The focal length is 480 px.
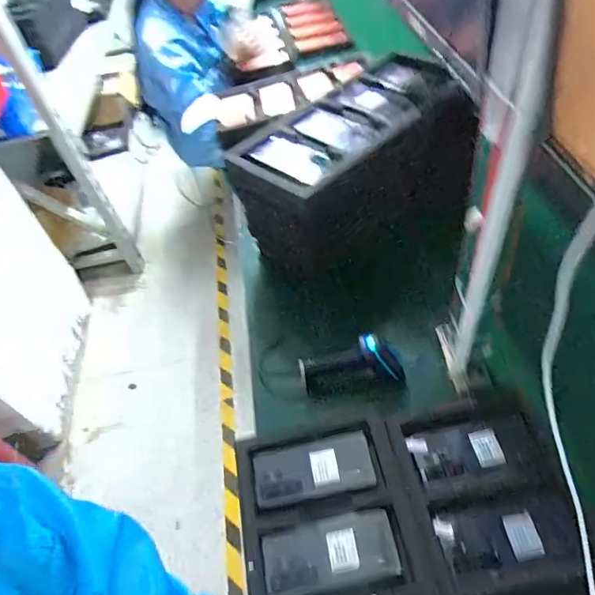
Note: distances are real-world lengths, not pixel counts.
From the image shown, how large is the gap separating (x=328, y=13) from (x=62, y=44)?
46.63 inches

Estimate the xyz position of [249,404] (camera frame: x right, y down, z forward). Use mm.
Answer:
(-166, 366, 1655)

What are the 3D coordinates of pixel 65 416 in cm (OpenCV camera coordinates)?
(-78.0, 39.8, 161.8)

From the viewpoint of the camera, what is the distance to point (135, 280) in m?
2.057

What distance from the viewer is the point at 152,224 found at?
6.781 feet

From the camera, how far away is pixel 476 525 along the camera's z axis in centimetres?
63.1

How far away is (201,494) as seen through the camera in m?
1.480

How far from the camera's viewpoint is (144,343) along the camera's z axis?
6.139 ft

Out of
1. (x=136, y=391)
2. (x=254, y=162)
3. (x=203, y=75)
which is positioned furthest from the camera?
(x=136, y=391)

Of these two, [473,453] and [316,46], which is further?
[316,46]

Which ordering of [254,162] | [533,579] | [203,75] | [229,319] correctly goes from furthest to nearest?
[229,319] > [203,75] > [254,162] > [533,579]

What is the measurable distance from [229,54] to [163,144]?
0.430 metres

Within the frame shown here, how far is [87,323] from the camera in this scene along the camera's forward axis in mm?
1879

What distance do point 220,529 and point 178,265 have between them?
42.52 inches

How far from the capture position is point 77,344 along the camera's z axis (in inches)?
70.52

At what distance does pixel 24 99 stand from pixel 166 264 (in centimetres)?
77.7

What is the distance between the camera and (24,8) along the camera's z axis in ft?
6.523

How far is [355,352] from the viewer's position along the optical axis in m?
0.794

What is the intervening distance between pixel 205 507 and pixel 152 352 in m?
0.635

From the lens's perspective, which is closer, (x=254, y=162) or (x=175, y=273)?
(x=254, y=162)

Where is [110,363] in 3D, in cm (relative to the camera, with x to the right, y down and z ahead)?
(-69.8, 24.7, 179.4)

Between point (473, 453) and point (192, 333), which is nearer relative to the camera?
point (473, 453)

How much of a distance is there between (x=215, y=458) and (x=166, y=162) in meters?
1.111
